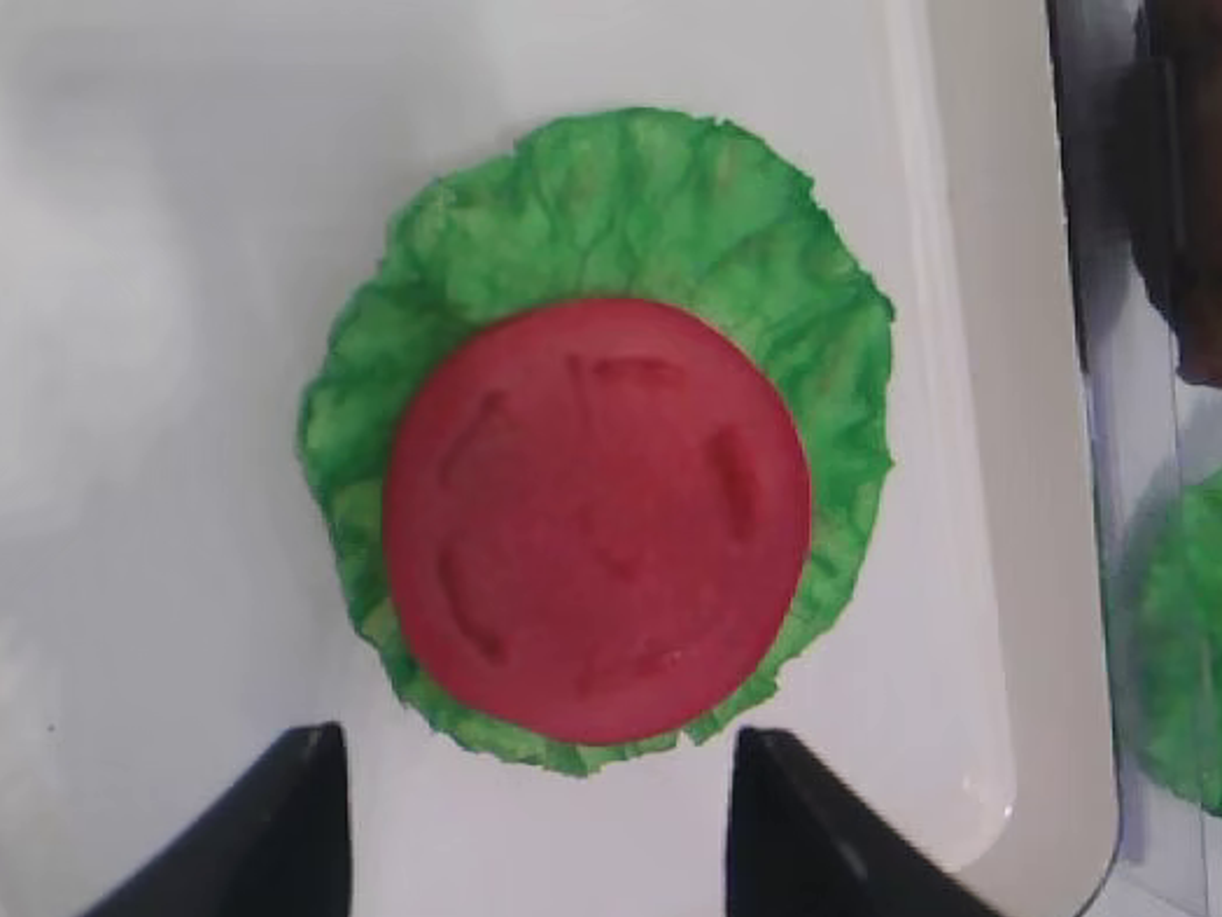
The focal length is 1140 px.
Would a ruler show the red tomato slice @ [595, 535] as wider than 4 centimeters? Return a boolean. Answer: True
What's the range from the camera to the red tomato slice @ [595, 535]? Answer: 19.8 centimeters.
